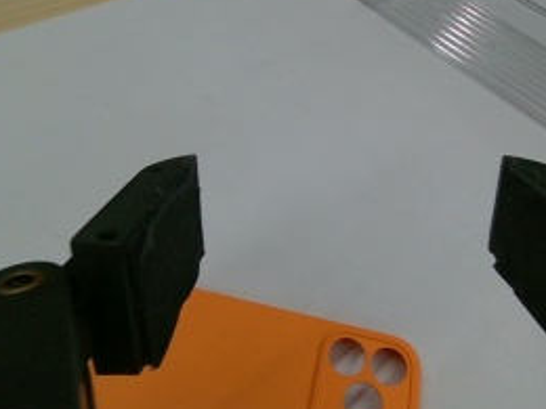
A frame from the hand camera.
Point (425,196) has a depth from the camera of 27.7 centimetres.
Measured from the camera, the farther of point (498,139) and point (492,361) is point (498,139).
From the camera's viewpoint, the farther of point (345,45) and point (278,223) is point (345,45).
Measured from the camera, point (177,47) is 34.8 centimetres away.
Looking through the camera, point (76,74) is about 32.3 centimetres away.
